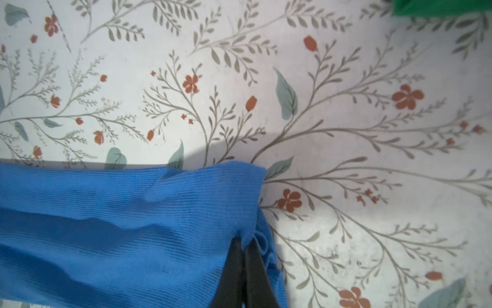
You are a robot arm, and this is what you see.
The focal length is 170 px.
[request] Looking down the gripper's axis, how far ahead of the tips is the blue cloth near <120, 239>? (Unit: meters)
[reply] 0.03
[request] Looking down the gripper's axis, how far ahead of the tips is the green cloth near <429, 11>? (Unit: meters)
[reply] 0.04
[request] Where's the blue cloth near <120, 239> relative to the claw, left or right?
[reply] left
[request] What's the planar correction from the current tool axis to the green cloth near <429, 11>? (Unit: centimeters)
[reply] right 9, up 11
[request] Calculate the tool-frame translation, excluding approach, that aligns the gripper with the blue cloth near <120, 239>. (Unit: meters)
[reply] left 0.10, down 0.04
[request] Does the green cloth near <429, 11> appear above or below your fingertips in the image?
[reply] above
